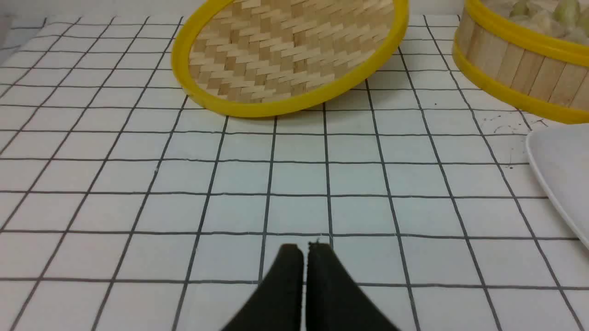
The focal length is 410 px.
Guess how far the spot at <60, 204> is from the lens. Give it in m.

Depth: 0.320 m.

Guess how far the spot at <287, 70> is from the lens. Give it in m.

Depth: 0.443 m.

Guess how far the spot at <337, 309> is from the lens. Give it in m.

Depth: 0.080 m.

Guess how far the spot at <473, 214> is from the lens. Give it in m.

Depth: 0.312 m.

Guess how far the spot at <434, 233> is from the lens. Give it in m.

Depth: 0.298 m.

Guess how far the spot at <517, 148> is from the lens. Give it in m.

Depth: 0.367 m.

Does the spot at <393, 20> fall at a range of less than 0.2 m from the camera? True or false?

false

